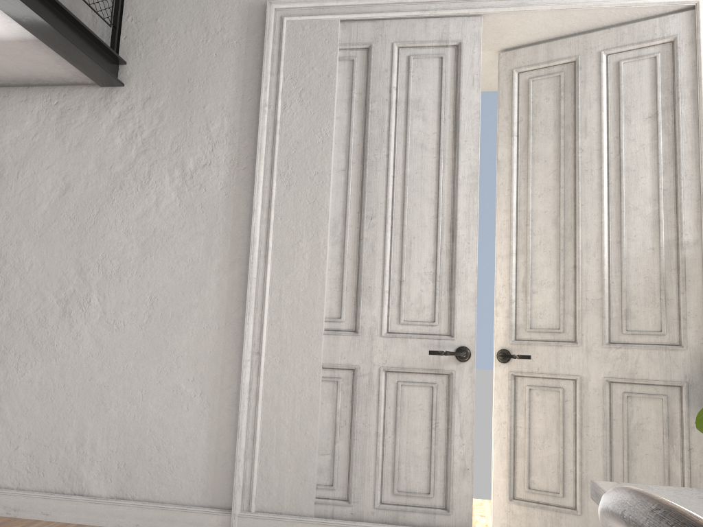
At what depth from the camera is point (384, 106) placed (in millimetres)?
3325

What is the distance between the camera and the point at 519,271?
3451 mm

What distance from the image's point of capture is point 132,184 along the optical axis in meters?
3.48

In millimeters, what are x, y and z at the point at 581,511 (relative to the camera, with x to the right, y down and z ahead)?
(1166, 1234, 3092)

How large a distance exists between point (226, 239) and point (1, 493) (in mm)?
1843

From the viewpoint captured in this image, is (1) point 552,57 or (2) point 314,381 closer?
(2) point 314,381

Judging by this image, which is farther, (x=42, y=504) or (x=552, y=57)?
(x=552, y=57)

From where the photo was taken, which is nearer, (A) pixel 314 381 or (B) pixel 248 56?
(A) pixel 314 381

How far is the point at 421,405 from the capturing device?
310cm

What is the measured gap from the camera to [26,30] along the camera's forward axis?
9.81 feet

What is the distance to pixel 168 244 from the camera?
11.1 ft

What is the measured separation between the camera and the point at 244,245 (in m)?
3.32

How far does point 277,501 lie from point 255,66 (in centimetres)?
237

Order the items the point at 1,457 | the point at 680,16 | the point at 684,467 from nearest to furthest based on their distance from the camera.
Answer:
the point at 684,467
the point at 680,16
the point at 1,457

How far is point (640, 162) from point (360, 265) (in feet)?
5.11

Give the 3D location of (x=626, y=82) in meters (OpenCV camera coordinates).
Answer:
(1.48, -1.01, 3.28)

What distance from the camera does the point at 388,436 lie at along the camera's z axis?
3102mm

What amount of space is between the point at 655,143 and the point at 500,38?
1070 millimetres

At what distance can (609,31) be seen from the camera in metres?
3.35

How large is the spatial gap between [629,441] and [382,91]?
2.22 metres

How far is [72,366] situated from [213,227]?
1.10 metres

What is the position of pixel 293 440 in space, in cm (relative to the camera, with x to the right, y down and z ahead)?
(-30, 88, 313)

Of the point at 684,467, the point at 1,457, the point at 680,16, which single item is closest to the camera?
the point at 684,467
